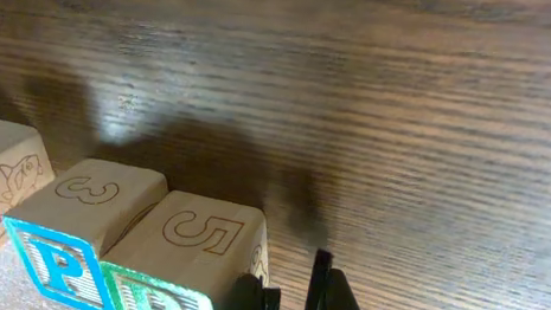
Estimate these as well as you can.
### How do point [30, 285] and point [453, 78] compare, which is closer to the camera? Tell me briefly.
Looking at point [30, 285] and point [453, 78], the camera sits closer to point [453, 78].

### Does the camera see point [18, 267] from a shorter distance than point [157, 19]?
No.

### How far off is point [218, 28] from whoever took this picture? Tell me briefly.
Point [218, 28] has a depth from the camera of 8.3cm.

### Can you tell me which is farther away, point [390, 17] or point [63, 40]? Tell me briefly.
Between point [63, 40] and point [390, 17], the one that lies farther from the camera is point [63, 40].

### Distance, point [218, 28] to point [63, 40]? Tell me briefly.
The distance separating point [218, 28] and point [63, 40] is roughly 4.7cm.

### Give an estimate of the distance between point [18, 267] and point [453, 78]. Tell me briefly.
The actual distance between point [18, 267] and point [453, 78] is close to 20.1cm.

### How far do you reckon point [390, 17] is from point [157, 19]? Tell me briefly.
The direct distance between point [390, 17] and point [157, 19] works out to 5.2cm.

